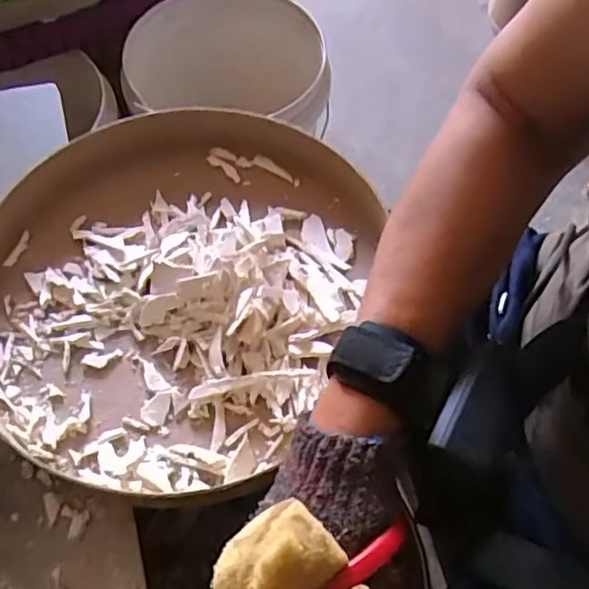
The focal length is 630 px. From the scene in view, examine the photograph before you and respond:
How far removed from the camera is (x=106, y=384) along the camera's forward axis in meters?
0.428

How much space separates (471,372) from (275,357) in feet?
0.504

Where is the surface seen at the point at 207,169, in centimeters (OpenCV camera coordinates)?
(-7.3, -10.4, 51.6)

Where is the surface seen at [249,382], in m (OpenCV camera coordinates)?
(-0.030, 0.058, 0.413)

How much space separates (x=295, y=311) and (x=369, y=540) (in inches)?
7.45

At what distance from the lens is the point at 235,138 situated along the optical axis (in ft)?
1.687

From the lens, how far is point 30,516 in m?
0.394

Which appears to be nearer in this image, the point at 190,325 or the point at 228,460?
the point at 228,460

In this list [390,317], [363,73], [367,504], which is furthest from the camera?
[363,73]

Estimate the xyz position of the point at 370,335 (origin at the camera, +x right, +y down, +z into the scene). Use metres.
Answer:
(0.037, 0.020, 0.310)

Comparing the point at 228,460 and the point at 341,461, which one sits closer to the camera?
the point at 341,461

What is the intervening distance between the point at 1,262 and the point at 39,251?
1.21 inches

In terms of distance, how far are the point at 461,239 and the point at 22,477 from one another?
311mm

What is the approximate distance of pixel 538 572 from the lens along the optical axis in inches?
15.12

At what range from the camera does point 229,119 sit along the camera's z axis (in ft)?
1.660

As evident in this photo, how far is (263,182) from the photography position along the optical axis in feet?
1.673

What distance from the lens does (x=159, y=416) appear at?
41.4 centimetres

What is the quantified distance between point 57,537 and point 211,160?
30.4 cm

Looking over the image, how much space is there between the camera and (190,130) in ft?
1.672

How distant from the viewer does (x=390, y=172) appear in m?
1.125

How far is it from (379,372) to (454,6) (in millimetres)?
1320

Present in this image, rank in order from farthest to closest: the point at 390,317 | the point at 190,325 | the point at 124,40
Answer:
the point at 124,40 → the point at 190,325 → the point at 390,317

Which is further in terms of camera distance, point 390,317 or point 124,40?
point 124,40
